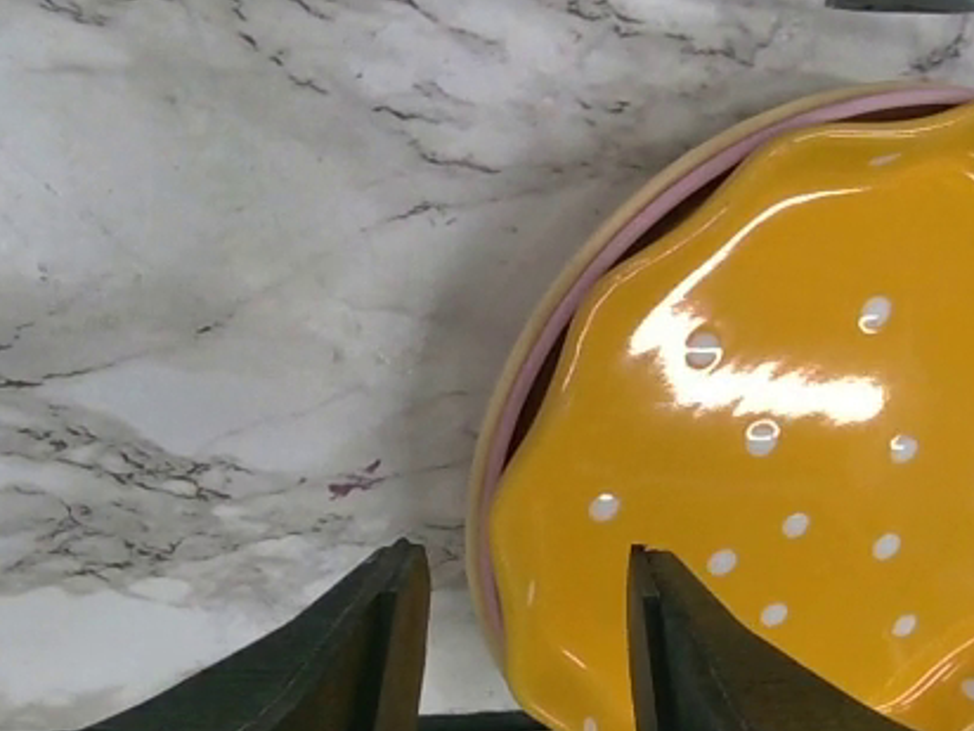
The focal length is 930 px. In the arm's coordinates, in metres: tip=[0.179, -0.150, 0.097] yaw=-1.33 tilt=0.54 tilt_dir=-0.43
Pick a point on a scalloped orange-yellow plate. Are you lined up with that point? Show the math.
Scalloped orange-yellow plate: at (894, 391)
Going straight down, the gripper lands at: (413, 378)
Error right in the image ≈ 0.115 m
Error up in the image ≈ -0.007 m
Image right, in the arm's axes = (cos(yaw), sin(yaw)) = (cos(-1.33), sin(-1.33)) = (0.238, -0.971)
Image up, in the arm's axes = (-sin(yaw), cos(yaw)) = (0.971, 0.238)
Move = error right · image right + error up · image up = 0.115 · (0.238, -0.971) + (-0.007) · (0.971, 0.238) = (0.021, -0.113) m
Target = tip + move = (0.179, -0.150) + (0.021, -0.113) = (0.200, -0.263) m
Length of the move = √(0.021² + (-0.113)²) = 0.115 m
Lined up (within 0.02 m)? 0.115 ≥ 0.02, so no
